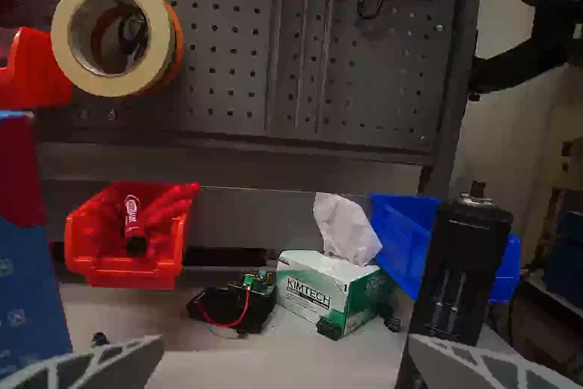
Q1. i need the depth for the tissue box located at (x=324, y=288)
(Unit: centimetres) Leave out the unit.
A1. 44.4

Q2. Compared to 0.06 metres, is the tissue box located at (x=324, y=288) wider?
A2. yes

